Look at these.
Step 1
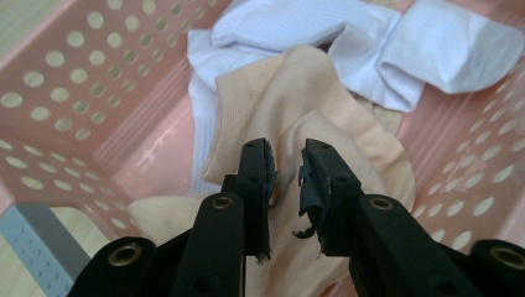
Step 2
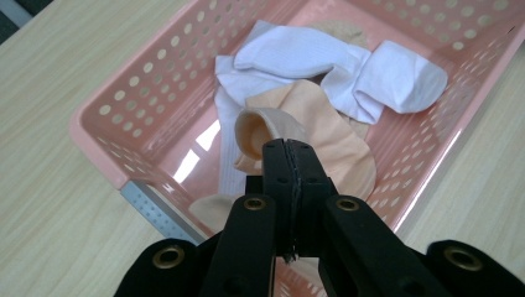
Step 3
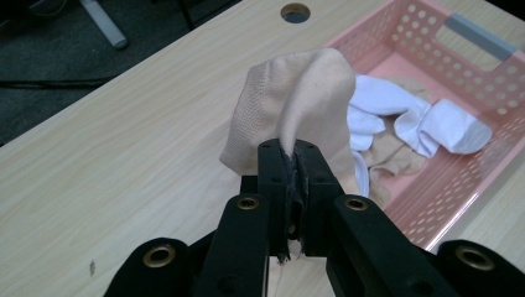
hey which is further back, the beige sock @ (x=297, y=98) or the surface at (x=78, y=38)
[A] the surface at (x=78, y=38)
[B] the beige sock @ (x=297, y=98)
A

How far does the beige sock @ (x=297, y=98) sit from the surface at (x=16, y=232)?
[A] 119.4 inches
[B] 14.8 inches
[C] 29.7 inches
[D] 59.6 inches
B

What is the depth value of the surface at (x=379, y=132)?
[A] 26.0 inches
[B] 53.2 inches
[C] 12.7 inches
C

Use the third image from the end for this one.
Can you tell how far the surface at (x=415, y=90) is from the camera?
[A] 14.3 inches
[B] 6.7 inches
B

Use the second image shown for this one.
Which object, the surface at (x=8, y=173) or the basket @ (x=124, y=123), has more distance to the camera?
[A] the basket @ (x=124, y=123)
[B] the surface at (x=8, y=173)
B

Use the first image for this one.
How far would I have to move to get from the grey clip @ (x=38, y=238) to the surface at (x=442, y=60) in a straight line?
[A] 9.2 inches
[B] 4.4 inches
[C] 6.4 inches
A

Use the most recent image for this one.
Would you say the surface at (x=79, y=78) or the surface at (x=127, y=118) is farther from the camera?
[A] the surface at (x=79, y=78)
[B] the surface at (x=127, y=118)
A

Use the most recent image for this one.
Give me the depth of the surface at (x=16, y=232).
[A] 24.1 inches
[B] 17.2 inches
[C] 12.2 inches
C

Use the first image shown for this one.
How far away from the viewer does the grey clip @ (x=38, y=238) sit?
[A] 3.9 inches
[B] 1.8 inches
A

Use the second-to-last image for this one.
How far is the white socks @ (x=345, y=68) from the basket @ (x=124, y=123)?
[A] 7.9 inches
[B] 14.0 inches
A

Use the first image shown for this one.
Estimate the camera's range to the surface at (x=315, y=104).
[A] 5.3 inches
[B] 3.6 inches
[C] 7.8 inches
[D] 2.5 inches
A

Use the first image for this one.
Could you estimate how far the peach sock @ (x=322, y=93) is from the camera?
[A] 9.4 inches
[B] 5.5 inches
B

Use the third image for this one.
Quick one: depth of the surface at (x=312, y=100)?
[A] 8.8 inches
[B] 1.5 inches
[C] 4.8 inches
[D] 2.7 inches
C

